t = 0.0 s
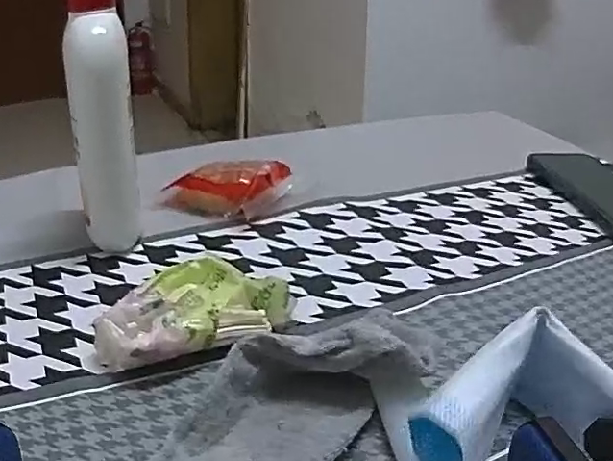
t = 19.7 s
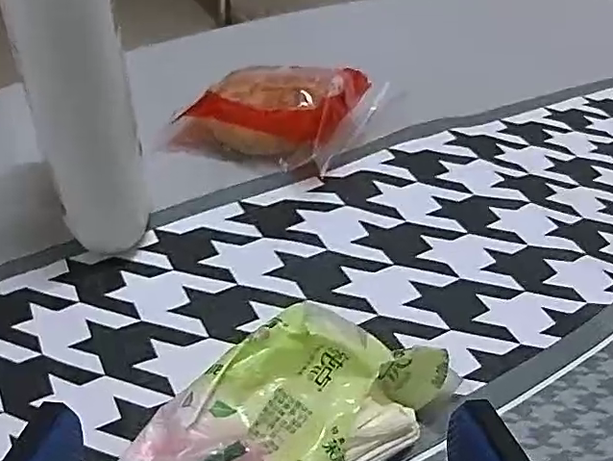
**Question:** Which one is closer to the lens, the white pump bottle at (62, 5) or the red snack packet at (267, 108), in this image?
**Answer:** the white pump bottle

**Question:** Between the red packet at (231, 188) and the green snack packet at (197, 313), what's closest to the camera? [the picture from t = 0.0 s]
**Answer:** the green snack packet

